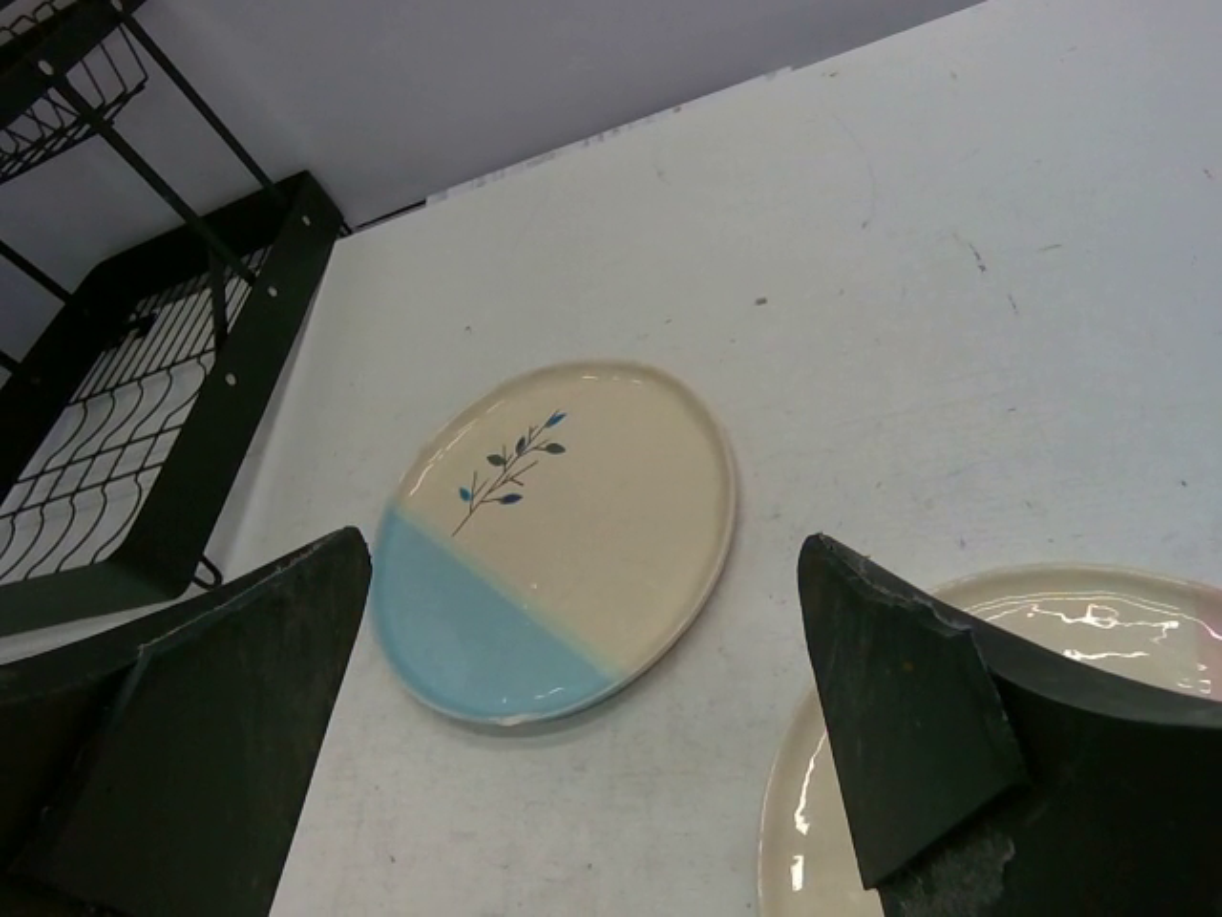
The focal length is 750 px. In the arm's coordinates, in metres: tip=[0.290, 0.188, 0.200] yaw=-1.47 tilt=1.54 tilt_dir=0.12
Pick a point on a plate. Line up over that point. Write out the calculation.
Plate: at (554, 539)
Where the gripper would land: (791, 774)
Gap right in the image ~ -0.104 m
Gap up in the image ~ 0.124 m
Image right, in the arm's axes = (cos(yaw), sin(yaw)) = (cos(-1.47), sin(-1.47)) = (0.101, -0.995)
Image up, in the arm's axes = (-sin(yaw), cos(yaw)) = (0.995, 0.101)
Move = gap right * image right + gap up * image up = -0.104 * (0.101, -0.995) + 0.124 * (0.995, 0.101) = (0.113, 0.116) m
Goal = tip + move = (0.290, 0.188) + (0.113, 0.116) = (0.403, 0.304) m
Length of the move = sqrt(0.113**2 + 0.116**2) = 0.162 m
Lined up already (within 0.02 m)? 0.162 >= 0.02, so no
